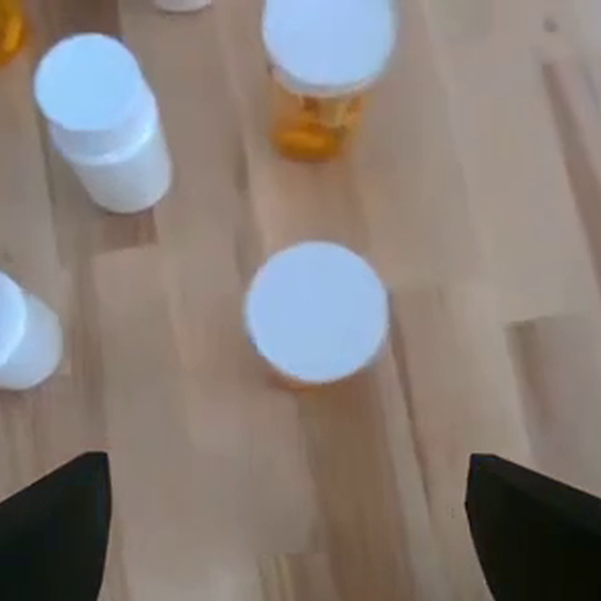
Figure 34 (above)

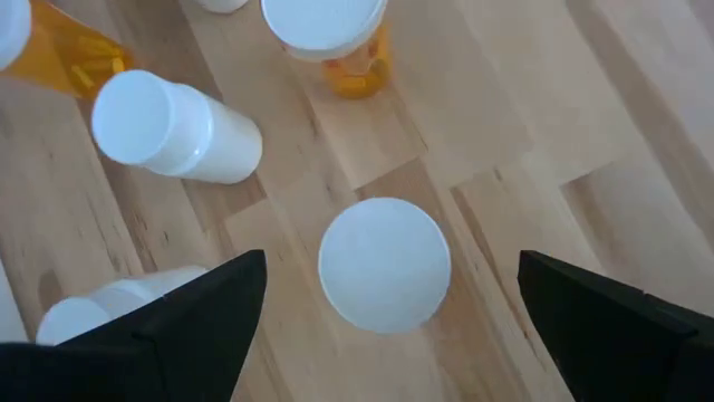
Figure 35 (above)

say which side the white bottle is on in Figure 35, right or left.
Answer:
left
